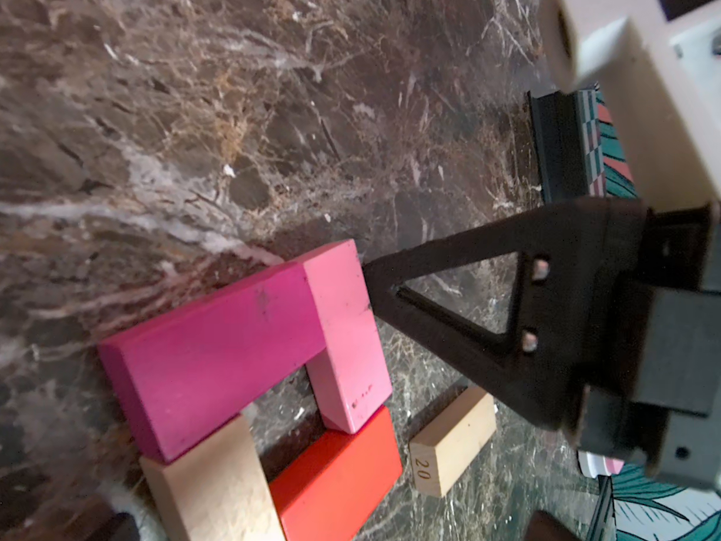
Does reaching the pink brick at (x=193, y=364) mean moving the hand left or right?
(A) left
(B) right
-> A
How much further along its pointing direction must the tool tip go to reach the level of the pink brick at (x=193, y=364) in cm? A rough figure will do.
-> 2 cm.
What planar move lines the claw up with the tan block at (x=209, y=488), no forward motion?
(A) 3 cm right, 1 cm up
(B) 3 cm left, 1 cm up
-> B
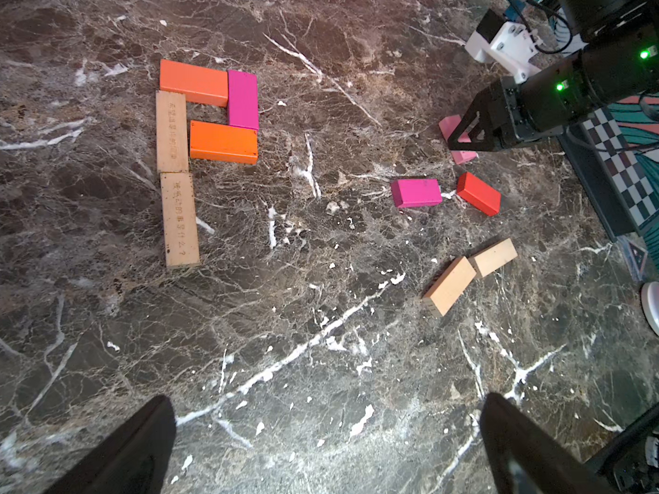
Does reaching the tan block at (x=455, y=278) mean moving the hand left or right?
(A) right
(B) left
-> A
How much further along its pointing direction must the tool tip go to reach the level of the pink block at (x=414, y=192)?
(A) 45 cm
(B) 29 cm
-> B
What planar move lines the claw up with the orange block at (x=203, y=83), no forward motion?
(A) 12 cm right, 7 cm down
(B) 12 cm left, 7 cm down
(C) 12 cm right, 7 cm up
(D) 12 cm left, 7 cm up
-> D
